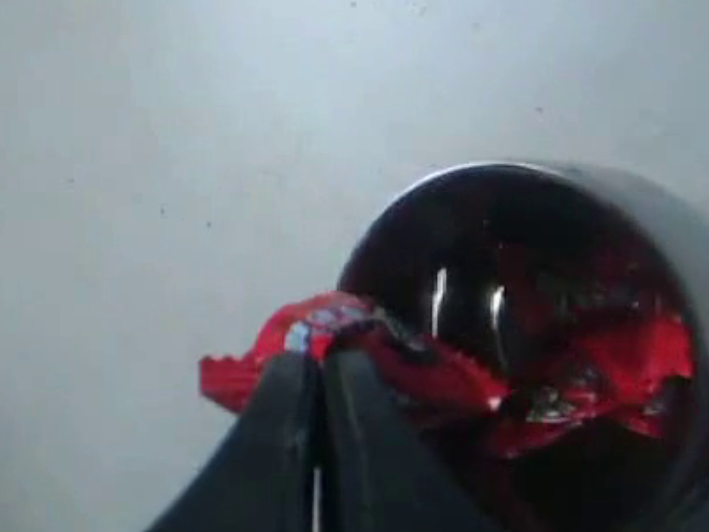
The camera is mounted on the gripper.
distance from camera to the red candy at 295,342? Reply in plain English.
The camera is 12.0 centimetres from the red candy at 295,342.
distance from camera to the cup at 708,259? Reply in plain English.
The camera is 15.4 centimetres from the cup at 708,259.
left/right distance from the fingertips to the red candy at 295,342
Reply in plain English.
Roughly 0.3 centimetres to the left.
